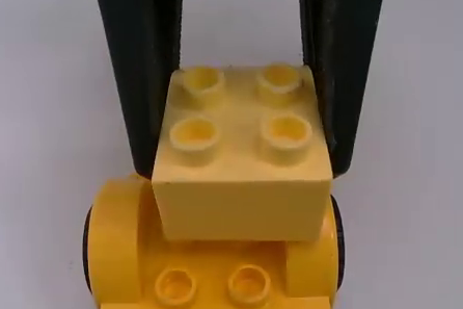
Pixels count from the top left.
estimated width of the pale yellow four-stud block located at (242, 168): 0.03 metres
estimated 3D distance, the pale yellow four-stud block located at (242, 168) to the rounded fenders located at (114, 247): 0.03 metres
